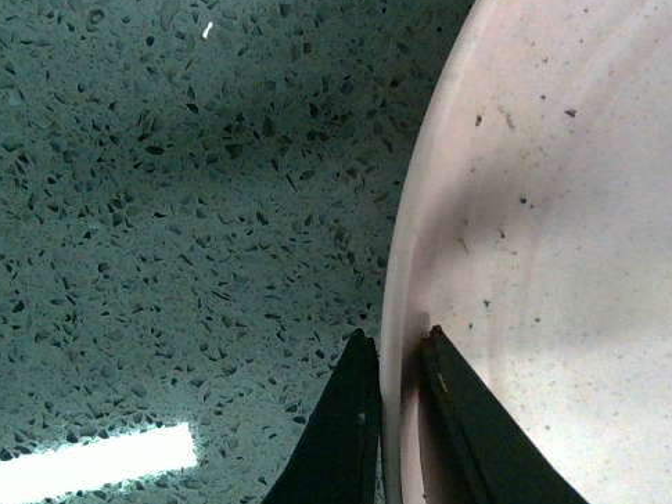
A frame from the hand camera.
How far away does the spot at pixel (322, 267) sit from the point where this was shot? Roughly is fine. 11 cm
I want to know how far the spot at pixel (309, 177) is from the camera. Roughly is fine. 11 cm
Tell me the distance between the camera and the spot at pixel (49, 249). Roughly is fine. 11 cm
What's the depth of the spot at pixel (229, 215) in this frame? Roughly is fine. 11 cm
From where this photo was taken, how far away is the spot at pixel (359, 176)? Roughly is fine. 11 cm
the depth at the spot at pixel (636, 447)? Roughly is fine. 12 cm
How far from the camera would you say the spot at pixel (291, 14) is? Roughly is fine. 10 cm
